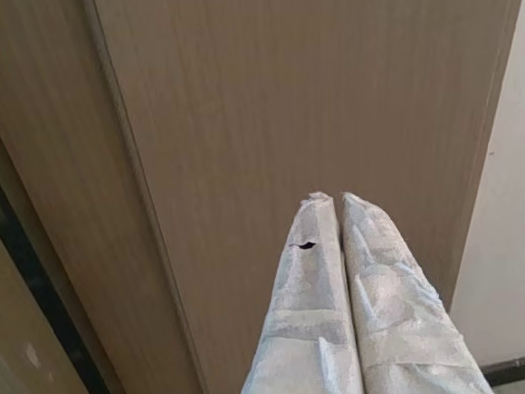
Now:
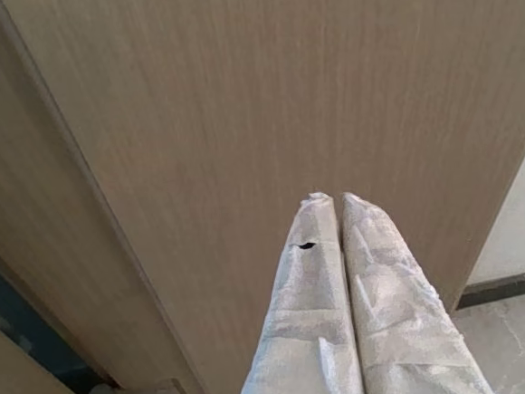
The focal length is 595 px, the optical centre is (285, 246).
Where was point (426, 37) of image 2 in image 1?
[385, 91]
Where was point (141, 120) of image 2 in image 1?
[190, 147]
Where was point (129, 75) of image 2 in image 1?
[186, 111]
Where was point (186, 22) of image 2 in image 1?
[225, 75]
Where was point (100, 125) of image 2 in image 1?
[161, 149]
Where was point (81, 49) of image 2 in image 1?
[157, 92]
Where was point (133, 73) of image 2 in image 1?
[188, 110]
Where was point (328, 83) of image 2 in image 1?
[319, 123]
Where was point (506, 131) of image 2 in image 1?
[452, 168]
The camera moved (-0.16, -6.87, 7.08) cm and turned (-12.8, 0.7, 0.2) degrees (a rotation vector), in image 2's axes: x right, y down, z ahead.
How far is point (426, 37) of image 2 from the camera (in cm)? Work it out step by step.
Same point in image 1: (385, 91)
Lens distortion: small
Corrected for the turn = (385, 91) rotated by (12.8, -0.7, -0.2) degrees = (385, -62)
Shift in y = -62 - 37 = -99 px
Pixels from centre = -62 - 246 = -308 px
Depth = (focal length * move down - pixels from centre * move ahead) / shift = (595 * (-6.87) - (-308) * 7.08) / (-99) = (-4087.65 - (-2180.64)) / (-99) = -1907.01 / (-99) = 19.3 cm
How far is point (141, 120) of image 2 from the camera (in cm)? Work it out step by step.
Same point in image 1: (190, 147)
Lens distortion: small
Corrected for the turn = (190, 147) rotated by (12.8, -0.7, -0.2) degrees = (175, 3)
Shift in y = 3 - 120 = -117 px
Pixels from centre = 3 - 246 = -243 px
Depth = (focal length * move down - pixels from centre * move ahead) / shift = (595 * (-6.87) - (-243) * 7.08) / (-117) = (-4087.65 - (-1720.44)) / (-117) = -2367.21 / (-117) = 20.2 cm
